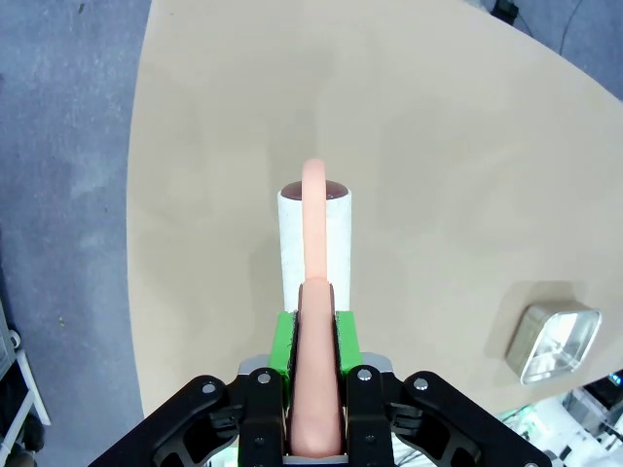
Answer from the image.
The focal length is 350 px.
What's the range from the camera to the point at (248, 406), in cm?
About 9.2 cm.
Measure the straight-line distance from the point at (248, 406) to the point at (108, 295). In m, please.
About 1.338 m.
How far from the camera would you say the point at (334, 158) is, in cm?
About 33.3 cm.
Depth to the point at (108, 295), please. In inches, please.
About 46.7 in.
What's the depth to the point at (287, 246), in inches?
About 7.4 in.
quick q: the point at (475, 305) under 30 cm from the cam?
No.
